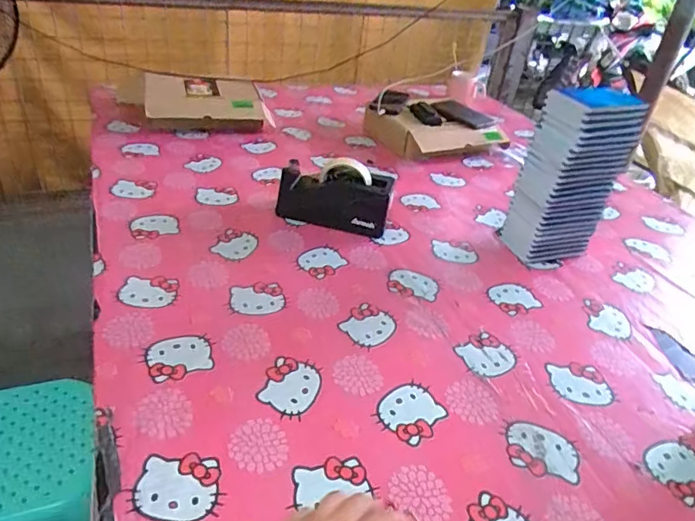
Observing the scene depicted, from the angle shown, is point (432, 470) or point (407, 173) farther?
point (407, 173)

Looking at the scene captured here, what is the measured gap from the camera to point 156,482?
519 mm

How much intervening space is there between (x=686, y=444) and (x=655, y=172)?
1.598 metres

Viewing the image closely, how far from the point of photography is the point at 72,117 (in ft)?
5.173

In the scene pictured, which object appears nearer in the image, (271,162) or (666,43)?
(271,162)

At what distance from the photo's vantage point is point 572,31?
79.32 inches

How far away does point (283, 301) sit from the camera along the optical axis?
2.553ft

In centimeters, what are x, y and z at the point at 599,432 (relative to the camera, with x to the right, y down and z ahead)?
(30.7, 21.0, 64.4)

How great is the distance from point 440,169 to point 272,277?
0.588 m

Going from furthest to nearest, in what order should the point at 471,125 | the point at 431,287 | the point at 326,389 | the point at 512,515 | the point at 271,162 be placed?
1. the point at 471,125
2. the point at 271,162
3. the point at 431,287
4. the point at 326,389
5. the point at 512,515

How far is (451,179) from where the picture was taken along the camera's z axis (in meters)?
1.207

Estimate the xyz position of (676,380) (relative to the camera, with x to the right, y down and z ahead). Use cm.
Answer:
(45.3, 16.5, 72.8)

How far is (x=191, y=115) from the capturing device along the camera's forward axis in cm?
124.0

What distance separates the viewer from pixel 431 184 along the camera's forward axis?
1.204 metres

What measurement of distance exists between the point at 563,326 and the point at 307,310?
0.394m

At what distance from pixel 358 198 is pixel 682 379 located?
56.1 cm

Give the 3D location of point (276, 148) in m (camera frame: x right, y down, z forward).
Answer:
(-0.164, -0.257, 1.214)

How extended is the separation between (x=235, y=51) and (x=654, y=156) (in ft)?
5.041

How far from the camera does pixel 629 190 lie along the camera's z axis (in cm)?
126.5

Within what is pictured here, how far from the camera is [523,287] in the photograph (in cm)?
88.0

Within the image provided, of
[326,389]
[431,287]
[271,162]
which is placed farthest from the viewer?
[271,162]

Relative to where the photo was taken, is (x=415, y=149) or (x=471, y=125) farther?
(x=471, y=125)

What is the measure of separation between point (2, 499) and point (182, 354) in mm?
379
